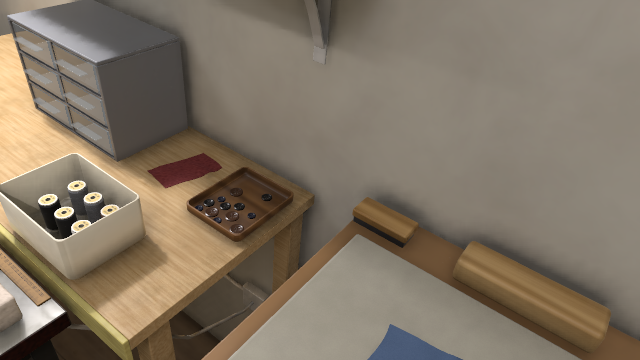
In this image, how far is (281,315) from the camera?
593mm

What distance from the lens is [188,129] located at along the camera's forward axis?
1041 mm

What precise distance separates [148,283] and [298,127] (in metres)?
0.363

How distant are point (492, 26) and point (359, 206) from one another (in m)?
0.332

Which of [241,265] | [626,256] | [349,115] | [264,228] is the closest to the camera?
[626,256]

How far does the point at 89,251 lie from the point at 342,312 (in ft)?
1.250

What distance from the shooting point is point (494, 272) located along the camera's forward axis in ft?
2.131

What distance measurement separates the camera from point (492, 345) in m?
0.586

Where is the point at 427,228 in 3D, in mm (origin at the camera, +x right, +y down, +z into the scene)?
(178, 80, 772)

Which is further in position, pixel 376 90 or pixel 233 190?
pixel 233 190

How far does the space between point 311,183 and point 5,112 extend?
2.320ft

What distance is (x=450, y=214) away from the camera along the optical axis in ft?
2.398

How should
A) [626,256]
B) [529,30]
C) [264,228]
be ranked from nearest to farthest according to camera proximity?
[529,30]
[626,256]
[264,228]

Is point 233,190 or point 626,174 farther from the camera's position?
point 233,190

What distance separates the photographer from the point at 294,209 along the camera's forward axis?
86.1 cm

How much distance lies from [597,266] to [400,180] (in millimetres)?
299

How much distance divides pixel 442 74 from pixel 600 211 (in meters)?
0.266

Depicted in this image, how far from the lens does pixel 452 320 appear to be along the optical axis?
611mm

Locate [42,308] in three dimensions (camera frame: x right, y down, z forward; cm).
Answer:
(-40.3, 18.7, 67.9)

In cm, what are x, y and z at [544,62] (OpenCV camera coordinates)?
(26.4, -13.8, 55.0)

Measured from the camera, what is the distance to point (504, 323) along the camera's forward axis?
61.4 cm

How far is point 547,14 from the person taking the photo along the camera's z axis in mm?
525

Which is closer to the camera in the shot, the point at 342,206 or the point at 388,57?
the point at 388,57
